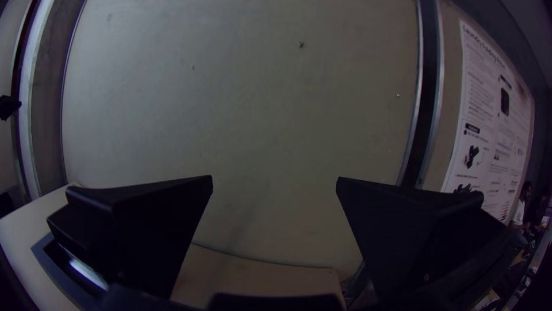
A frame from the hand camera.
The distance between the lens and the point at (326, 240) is 544 millimeters.
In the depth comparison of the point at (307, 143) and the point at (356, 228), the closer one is the point at (356, 228).
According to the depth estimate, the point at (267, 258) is 559 millimeters from the camera.
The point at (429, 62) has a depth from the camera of 460 millimeters.
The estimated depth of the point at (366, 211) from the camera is 74 millimeters.
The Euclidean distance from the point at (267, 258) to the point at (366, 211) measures 625 millimeters.
